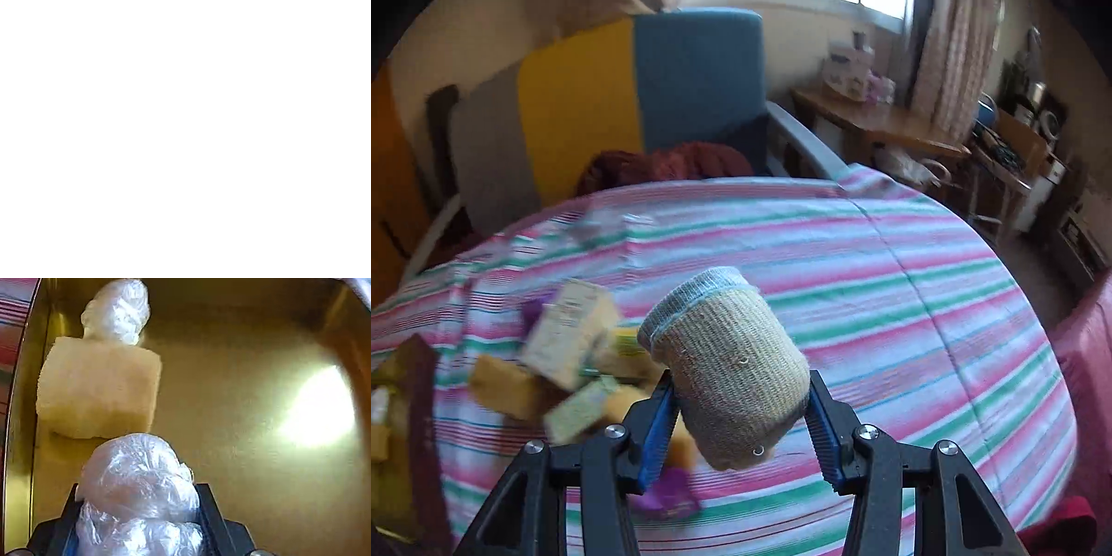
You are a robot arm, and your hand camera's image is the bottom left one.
For the pale sponge block at (101, 392), the width is 62 mm.
The pale sponge block at (101, 392) appears at a camera distance of 176 mm.
